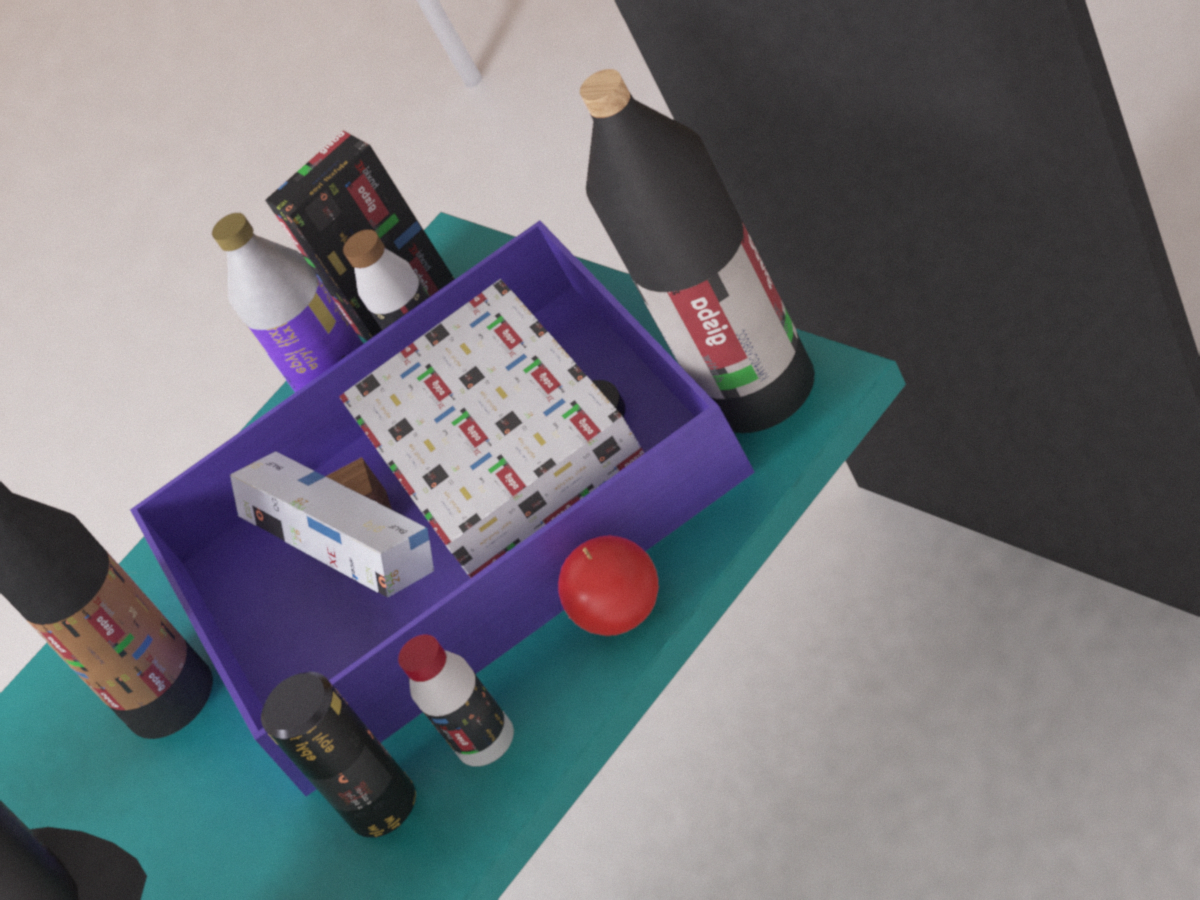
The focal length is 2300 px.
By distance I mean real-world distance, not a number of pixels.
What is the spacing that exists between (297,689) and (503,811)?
0.166 m

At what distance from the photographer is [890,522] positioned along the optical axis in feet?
8.435

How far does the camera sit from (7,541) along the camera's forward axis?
1608 mm

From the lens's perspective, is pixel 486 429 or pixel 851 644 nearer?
pixel 486 429

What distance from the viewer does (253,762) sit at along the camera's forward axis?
1694 mm

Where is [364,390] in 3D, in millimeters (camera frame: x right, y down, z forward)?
(-181, -46, 1766)

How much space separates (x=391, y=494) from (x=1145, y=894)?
0.842m

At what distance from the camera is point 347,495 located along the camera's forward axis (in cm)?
171.7

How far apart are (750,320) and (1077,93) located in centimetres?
35.2

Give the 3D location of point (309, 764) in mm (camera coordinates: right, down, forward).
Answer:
(-193, 209, 1532)

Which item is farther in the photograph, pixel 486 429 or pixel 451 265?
pixel 451 265

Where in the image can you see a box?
(348, 208)

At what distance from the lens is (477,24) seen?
355.7cm

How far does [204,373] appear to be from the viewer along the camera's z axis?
3255mm

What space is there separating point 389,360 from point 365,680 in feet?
0.920

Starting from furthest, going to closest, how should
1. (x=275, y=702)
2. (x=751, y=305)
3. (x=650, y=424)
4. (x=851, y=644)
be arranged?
(x=851, y=644), (x=650, y=424), (x=751, y=305), (x=275, y=702)

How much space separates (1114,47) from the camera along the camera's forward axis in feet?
9.636

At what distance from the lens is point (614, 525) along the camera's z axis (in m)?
1.647
